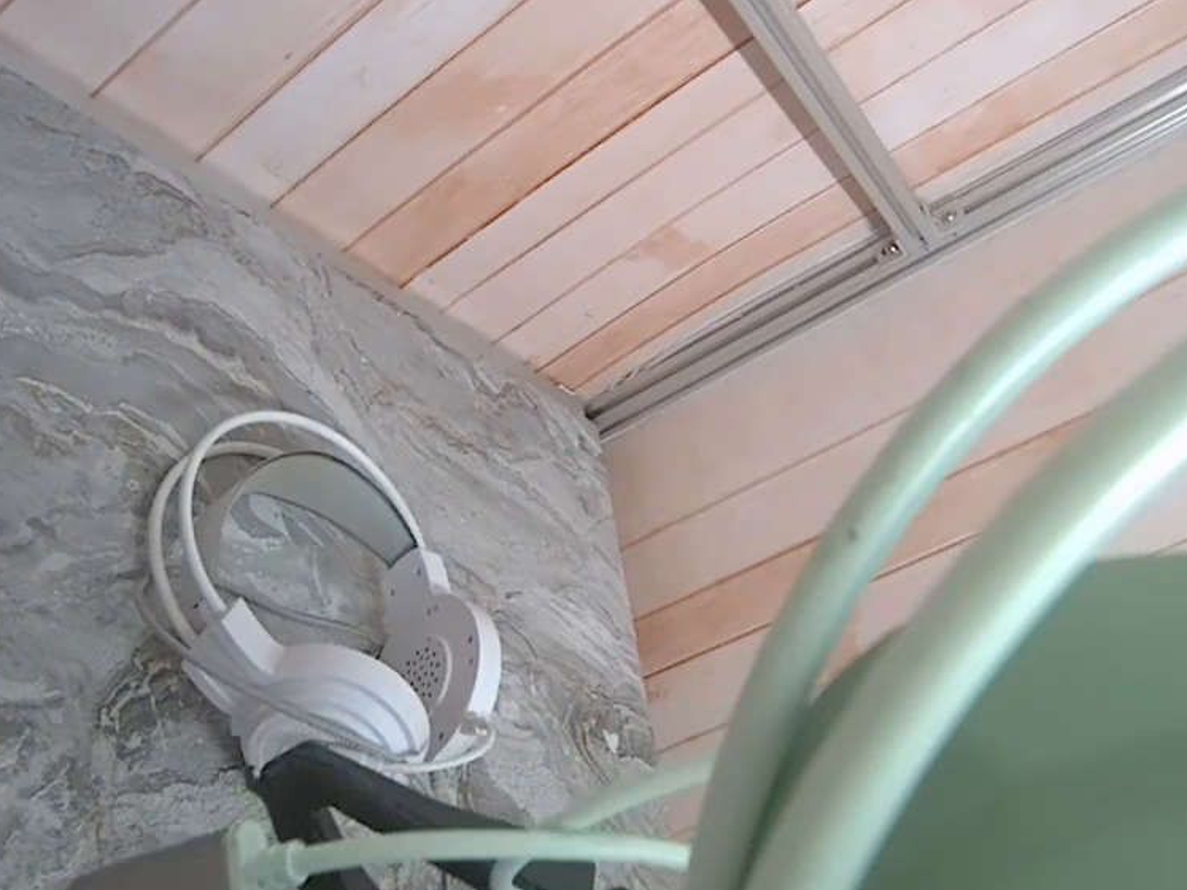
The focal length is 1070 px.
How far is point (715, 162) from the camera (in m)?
0.91
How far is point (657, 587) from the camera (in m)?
1.06
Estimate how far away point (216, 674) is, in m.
0.54
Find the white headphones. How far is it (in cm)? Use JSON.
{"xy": [407, 708], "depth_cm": 55.2}
